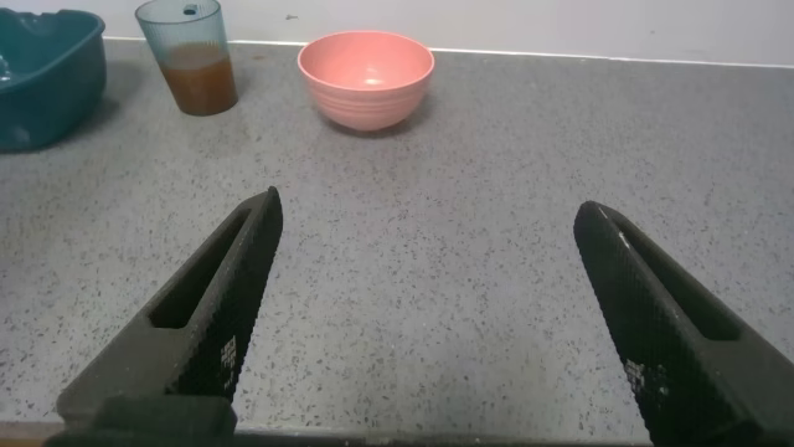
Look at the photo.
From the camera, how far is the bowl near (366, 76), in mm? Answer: The camera is 504 mm from the bowl near (366, 76).
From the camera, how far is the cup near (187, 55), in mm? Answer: The camera is 422 mm from the cup near (187, 55).
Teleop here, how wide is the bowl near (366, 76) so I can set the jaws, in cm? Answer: The bowl near (366, 76): about 12.3 cm.
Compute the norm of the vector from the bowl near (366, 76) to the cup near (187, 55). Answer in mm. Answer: I'd say 201 mm.
